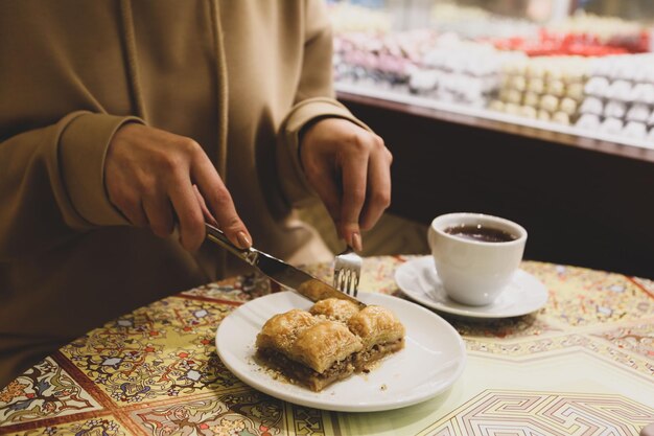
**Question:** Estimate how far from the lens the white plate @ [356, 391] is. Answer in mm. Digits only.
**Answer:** 733

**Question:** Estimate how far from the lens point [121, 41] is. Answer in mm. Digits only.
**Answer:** 938

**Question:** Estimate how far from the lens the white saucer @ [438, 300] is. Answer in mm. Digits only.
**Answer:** 905

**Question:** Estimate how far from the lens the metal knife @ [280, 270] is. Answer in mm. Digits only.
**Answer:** 838

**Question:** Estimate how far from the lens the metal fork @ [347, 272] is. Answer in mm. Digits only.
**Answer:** 893

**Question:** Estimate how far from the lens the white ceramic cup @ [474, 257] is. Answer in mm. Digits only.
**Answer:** 878

